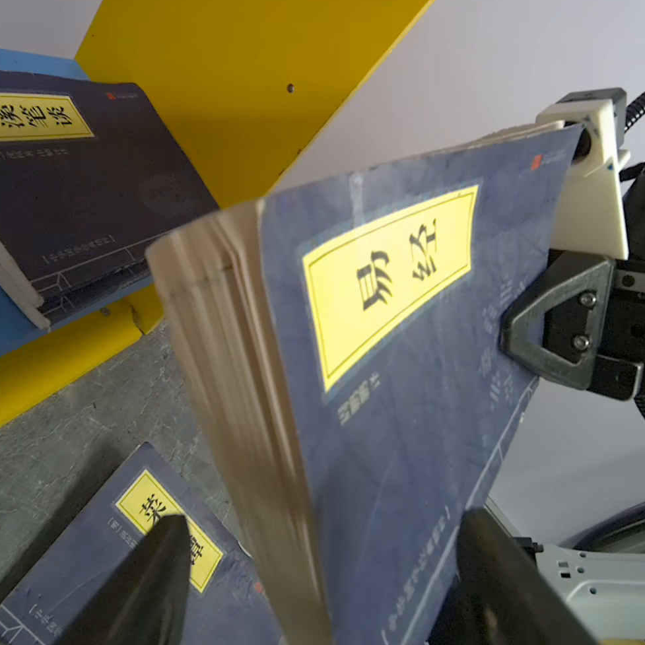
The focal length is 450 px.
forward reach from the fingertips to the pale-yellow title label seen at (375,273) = 32 millimetres
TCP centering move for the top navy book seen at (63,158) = 155 millimetres to the left; 30 millimetres up
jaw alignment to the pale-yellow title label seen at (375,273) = 15 millimetres to the right; 44 millimetres up
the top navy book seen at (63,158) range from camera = 276 millimetres
